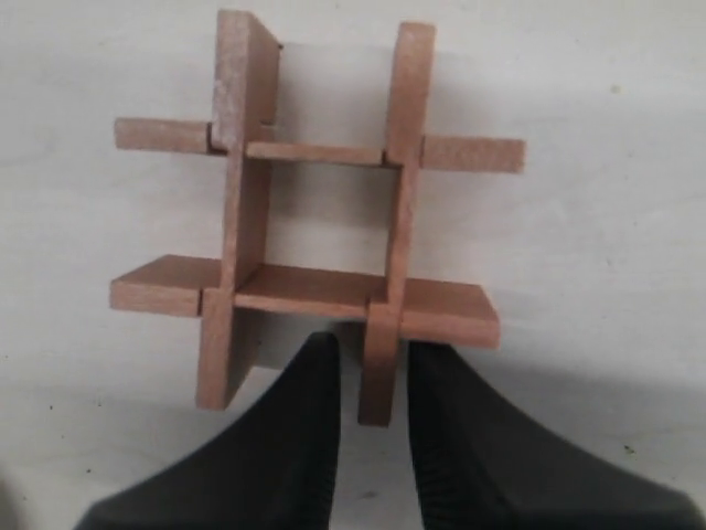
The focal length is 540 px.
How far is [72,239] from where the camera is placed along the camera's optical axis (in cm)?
13.3

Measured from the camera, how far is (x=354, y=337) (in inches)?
5.14

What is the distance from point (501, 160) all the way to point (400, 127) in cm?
1.9

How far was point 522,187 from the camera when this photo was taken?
12.3cm

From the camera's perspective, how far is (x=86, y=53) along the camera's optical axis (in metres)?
0.126

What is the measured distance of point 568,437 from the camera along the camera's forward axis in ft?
0.427

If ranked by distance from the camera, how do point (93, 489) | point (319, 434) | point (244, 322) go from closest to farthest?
point (319, 434), point (244, 322), point (93, 489)

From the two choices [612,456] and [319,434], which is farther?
[612,456]

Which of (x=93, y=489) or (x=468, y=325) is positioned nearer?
(x=468, y=325)

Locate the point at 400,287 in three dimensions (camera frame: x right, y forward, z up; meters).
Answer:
(0.009, 0.103, -0.008)

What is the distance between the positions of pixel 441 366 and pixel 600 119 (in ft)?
0.216

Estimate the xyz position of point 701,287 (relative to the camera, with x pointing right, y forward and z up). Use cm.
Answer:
(7.8, 12.3, -1.0)

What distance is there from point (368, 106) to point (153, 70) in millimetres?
50

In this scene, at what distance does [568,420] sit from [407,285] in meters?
0.051

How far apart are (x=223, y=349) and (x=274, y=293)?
0.015 meters

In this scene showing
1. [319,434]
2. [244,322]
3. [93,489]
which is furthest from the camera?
[93,489]

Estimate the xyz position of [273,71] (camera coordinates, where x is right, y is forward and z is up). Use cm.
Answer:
(-1.7, 11.8, 3.7)

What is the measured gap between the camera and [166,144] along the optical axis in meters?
0.104

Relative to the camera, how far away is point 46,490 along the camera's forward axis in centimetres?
14.4

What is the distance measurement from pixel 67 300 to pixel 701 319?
149 millimetres

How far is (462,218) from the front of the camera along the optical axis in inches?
4.91

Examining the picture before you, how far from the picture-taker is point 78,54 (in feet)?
0.415
